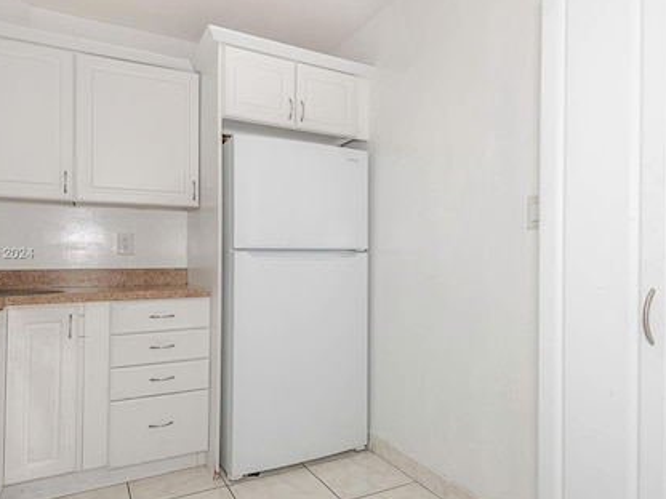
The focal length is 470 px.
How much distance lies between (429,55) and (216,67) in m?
1.07

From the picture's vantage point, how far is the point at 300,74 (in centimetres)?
259

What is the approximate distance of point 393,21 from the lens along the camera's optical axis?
102 inches

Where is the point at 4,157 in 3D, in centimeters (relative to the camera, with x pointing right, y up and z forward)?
(-163, 46, 238)

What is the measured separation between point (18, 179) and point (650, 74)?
8.77ft

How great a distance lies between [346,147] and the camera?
278 cm

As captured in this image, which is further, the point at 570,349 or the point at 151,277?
the point at 151,277

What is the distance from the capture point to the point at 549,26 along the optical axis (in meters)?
1.34

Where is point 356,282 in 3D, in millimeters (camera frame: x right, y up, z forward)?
(131, -183, 2631)

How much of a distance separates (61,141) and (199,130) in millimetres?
706

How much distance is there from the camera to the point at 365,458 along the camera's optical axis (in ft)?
8.55

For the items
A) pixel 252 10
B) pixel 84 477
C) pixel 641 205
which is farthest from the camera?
pixel 252 10

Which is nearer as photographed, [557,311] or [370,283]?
[557,311]

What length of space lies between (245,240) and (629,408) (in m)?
1.72

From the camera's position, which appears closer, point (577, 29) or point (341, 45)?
point (577, 29)

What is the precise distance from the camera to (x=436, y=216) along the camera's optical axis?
2.24m

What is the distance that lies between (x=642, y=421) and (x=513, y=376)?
28.2 inches

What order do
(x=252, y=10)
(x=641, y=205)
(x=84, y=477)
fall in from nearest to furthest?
(x=641, y=205), (x=84, y=477), (x=252, y=10)

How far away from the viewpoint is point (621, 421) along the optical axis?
3.77 ft

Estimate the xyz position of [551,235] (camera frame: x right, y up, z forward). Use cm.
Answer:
(62, 4, 133)

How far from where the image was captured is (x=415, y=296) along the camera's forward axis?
7.81ft

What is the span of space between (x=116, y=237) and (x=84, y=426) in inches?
44.0

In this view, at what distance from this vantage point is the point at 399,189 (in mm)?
2513
